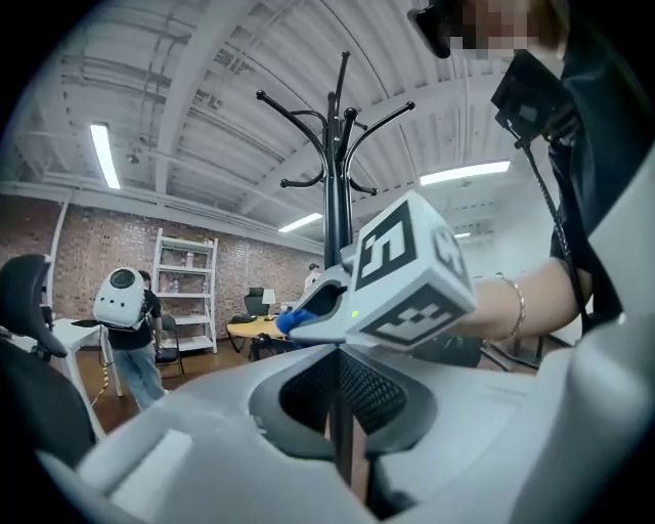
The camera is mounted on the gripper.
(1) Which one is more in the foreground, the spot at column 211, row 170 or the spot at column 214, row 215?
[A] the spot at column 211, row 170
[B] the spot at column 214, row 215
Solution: [A] the spot at column 211, row 170
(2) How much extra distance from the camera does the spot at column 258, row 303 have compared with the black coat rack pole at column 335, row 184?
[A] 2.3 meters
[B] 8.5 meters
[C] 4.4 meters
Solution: [A] 2.3 meters
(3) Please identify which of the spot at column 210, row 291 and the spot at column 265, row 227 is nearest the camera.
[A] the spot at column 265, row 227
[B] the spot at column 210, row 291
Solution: [B] the spot at column 210, row 291
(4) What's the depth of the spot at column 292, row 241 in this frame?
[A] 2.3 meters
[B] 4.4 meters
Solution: [B] 4.4 meters
